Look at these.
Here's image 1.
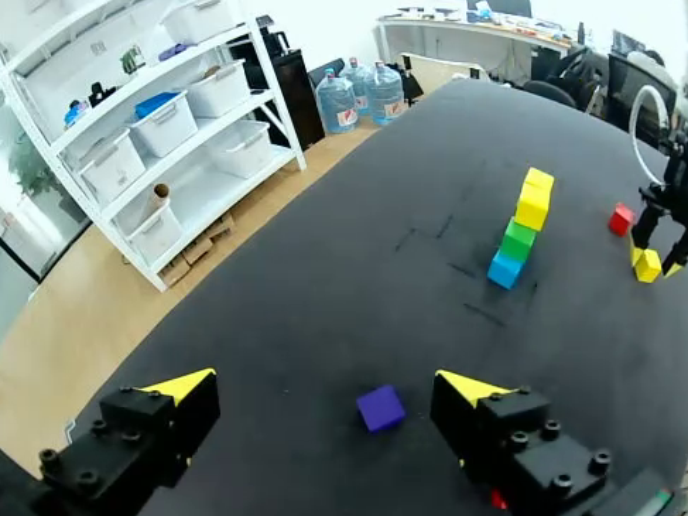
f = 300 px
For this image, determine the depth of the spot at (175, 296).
1.37m.
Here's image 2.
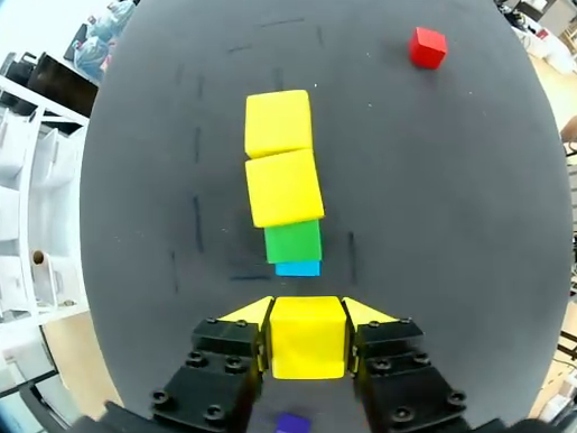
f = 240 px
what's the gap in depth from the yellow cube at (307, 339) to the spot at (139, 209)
0.13m.
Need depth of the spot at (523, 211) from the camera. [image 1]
0.25m.
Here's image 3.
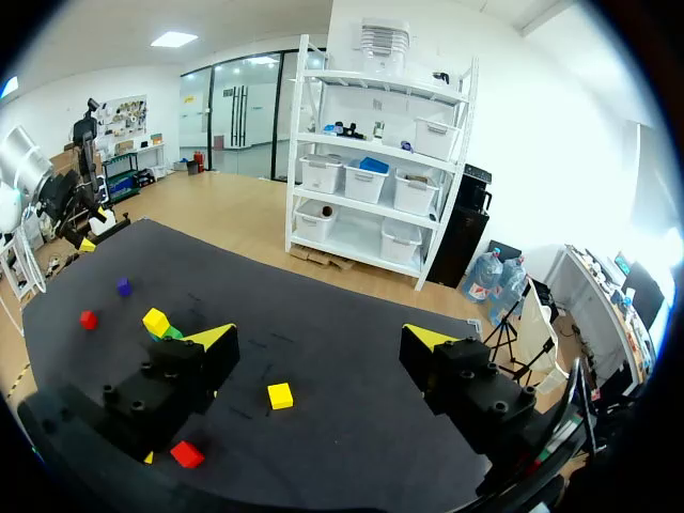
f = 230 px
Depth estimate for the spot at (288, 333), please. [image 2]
0.09m.
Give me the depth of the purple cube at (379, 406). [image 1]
0.21m.
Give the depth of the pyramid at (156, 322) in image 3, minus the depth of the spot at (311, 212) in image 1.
-0.16m.
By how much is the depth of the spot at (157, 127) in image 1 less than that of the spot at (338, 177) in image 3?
0.51m.
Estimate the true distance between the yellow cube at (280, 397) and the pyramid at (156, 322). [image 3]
0.21m.
